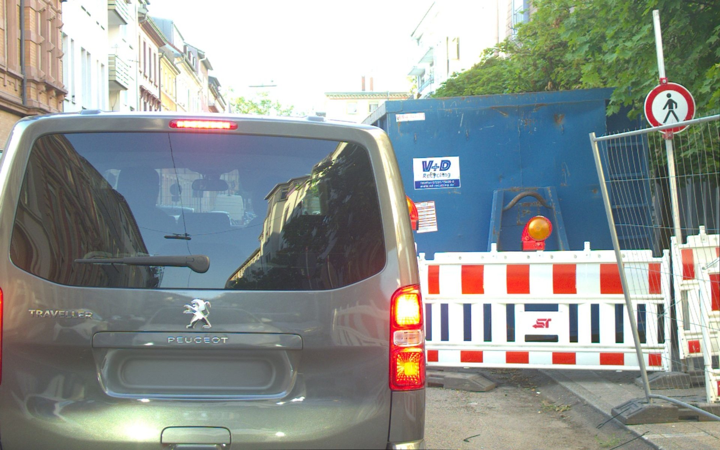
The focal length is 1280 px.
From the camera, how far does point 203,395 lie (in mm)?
4812

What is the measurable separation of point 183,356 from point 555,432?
479 cm

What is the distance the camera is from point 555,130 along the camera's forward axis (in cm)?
1239

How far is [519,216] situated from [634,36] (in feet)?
6.54

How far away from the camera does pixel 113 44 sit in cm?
4842

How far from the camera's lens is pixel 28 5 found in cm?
3328

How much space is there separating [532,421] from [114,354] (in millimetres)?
5286

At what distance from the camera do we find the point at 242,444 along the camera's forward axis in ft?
15.7

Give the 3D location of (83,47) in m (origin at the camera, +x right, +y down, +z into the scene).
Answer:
(-8.94, -5.61, 41.94)

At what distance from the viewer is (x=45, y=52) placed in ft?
113

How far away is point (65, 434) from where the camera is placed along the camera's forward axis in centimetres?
475

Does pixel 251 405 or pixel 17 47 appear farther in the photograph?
pixel 17 47

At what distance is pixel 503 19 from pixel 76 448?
58.0 metres

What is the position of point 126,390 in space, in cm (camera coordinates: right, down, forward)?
(-85, 63, 475)

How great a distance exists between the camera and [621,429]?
8.80 meters

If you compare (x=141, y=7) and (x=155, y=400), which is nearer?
(x=155, y=400)

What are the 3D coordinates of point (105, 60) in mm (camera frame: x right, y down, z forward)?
(-9060, -5706, 46153)

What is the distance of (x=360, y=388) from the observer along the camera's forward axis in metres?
4.85

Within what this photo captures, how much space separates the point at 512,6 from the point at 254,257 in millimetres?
55020

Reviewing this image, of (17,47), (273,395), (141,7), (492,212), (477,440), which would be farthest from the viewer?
(141,7)

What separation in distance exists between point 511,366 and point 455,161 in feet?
7.78

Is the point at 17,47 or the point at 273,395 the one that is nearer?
the point at 273,395

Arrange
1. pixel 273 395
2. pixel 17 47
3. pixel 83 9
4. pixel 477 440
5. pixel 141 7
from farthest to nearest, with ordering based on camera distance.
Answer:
pixel 141 7 → pixel 83 9 → pixel 17 47 → pixel 477 440 → pixel 273 395
